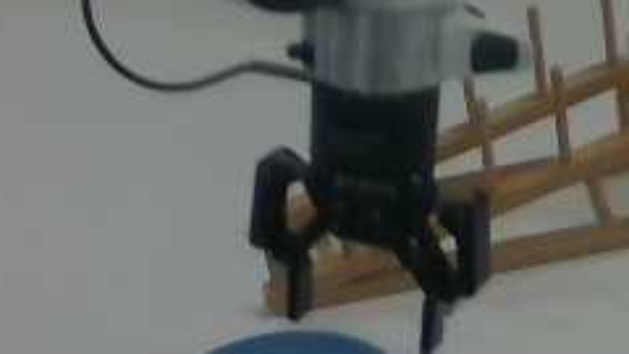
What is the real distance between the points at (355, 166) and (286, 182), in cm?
7.5
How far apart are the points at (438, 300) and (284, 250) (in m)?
0.10
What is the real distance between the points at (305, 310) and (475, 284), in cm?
12.4
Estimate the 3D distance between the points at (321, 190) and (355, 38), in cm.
11.7
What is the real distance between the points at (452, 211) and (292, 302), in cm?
13.1
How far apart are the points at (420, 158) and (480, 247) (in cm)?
6.6
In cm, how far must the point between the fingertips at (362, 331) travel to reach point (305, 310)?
4.2
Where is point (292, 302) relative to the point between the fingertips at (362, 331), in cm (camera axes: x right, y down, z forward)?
-4.3, -1.8, 0.0
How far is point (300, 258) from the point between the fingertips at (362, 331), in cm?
5.9
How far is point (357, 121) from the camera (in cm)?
88.4
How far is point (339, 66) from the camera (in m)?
0.87
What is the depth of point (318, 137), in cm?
90.2
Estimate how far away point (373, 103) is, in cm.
88.4
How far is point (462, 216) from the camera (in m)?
0.90
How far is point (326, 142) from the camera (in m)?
0.90
